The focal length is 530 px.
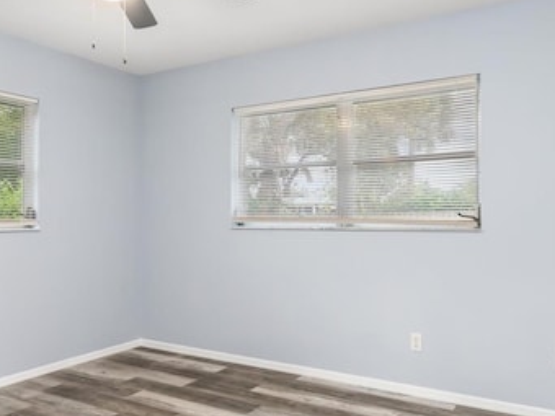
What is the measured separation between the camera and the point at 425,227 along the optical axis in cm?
346

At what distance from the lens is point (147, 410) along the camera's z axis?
10.5ft

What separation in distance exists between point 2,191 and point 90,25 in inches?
52.7

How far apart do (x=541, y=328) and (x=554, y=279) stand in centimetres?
30

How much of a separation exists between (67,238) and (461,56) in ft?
10.3

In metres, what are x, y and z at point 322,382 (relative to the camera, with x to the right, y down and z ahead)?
(0.32, 1.23, 3.74)

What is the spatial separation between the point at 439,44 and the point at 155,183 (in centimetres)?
261

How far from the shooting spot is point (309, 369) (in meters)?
3.90

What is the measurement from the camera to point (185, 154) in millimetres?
4544

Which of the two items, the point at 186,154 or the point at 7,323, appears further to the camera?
the point at 186,154

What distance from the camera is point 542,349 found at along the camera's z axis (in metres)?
3.09

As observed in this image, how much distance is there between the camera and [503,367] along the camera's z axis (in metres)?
3.20

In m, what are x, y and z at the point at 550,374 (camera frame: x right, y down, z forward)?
(1.57, 0.96, 3.07)

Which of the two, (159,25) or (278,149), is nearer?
(159,25)

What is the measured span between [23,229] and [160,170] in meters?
1.27

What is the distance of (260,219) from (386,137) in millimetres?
1177

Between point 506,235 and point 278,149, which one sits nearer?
point 506,235

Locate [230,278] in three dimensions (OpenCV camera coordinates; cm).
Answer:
(-37, 57, 428)

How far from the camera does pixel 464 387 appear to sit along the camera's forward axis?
332 centimetres

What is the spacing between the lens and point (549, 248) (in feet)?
10.1

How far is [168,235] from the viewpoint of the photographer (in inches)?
182
